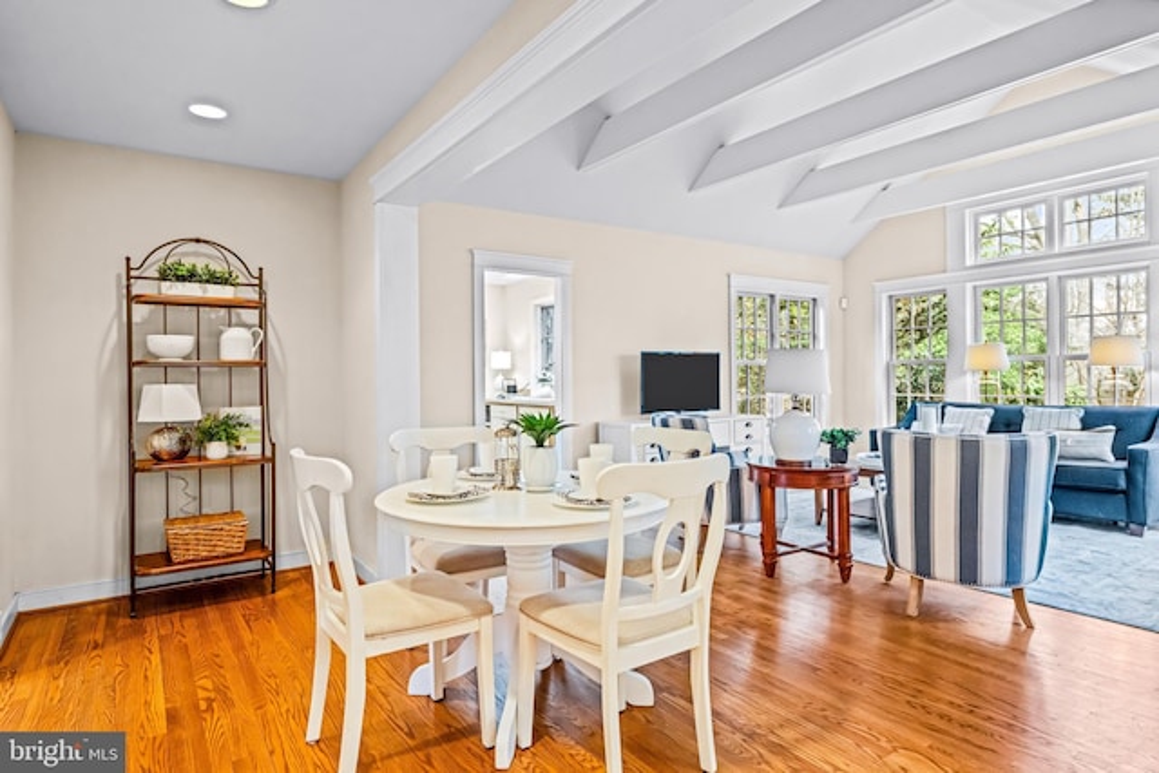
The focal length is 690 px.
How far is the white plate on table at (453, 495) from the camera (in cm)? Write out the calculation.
Opposite edges: (406, 500), (489, 491)
Actual span ≈ 29.5 cm
Span in the image = √((489 − 406)² + (500 − 491)²) = 83 px
Distance = focal length × actual span / span in the image = 690 × 29.5 / 83 = 245.2 cm
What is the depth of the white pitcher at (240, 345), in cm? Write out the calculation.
Opposite edges: (218, 342), (261, 342)
Actual span ≈ 24.2 cm
Span in the image = 261 − 218 = 43 px
Distance = focal length × actual span / span in the image = 690 × 24.2 / 43 = 388.3 cm
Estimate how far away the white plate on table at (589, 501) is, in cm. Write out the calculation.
Opposite edges: (556, 493), (631, 501)
Actual span ≈ 24.9 cm
Span in the image = √((631 − 556)² + (501 − 493)²) = 75 px
Distance = focal length × actual span / span in the image = 690 × 24.9 / 75 = 229.1 cm
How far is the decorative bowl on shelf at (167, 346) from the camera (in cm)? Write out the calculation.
Opposite edges: (145, 345), (194, 346)
Actual span ≈ 26.0 cm
Span in the image = √((194 − 145)² + (346 − 345)²) = 49 px
Distance = focal length × actual span / span in the image = 690 × 26.0 / 49 = 366.1 cm
